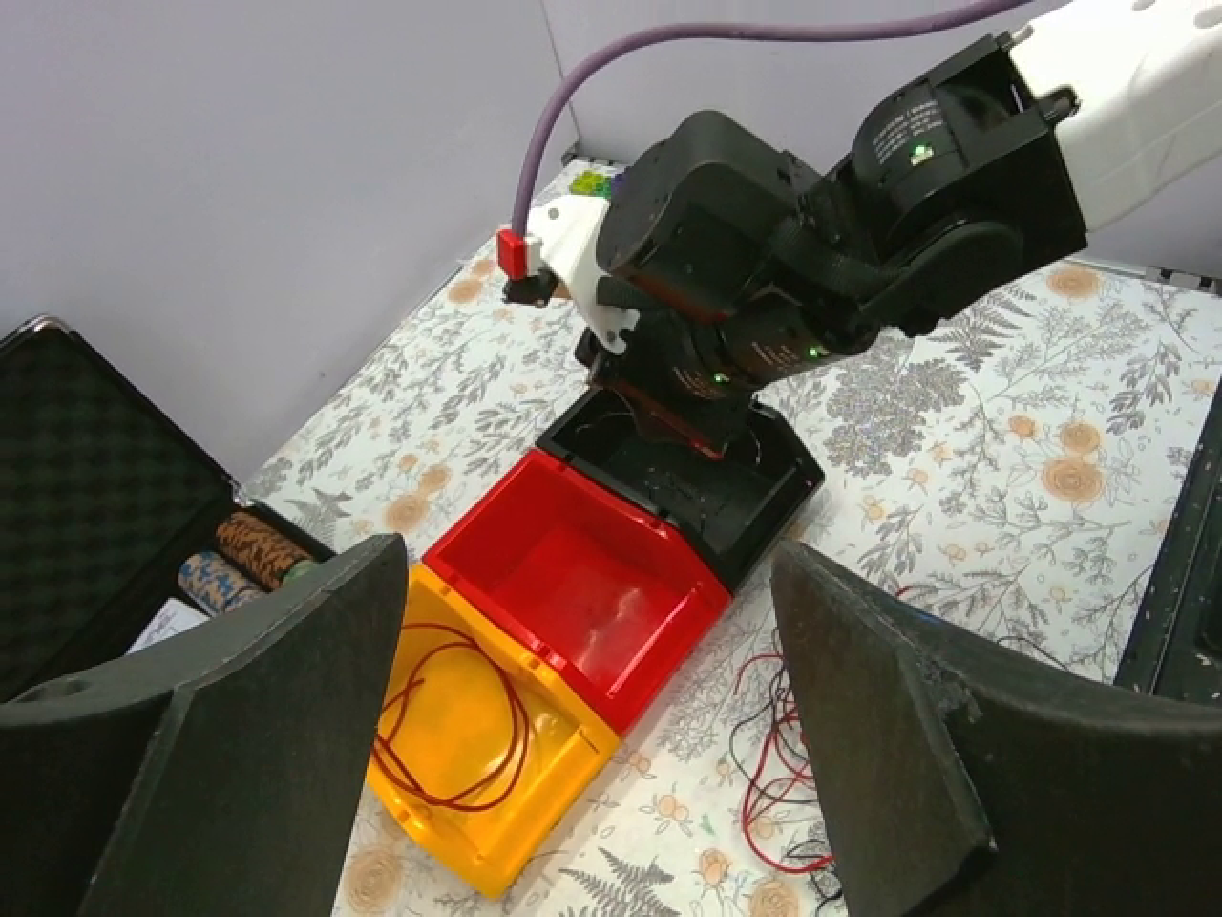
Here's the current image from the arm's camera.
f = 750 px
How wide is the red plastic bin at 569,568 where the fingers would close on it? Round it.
12 centimeters
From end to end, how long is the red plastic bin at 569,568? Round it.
18 centimeters
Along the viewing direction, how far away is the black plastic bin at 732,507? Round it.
59 centimeters
